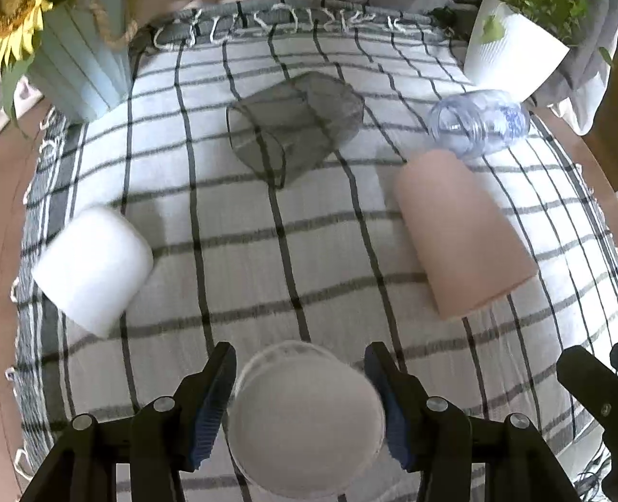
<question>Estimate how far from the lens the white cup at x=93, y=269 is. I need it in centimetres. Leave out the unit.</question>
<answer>13.3</answer>
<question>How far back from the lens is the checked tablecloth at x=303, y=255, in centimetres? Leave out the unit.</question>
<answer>20.6</answer>
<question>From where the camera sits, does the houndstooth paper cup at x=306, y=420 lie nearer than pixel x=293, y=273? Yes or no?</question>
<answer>yes</answer>
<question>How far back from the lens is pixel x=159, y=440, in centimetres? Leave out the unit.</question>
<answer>5.6</answer>
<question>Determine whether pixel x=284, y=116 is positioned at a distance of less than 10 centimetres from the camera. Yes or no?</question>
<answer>no</answer>
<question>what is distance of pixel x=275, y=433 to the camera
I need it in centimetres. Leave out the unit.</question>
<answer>7.8</answer>
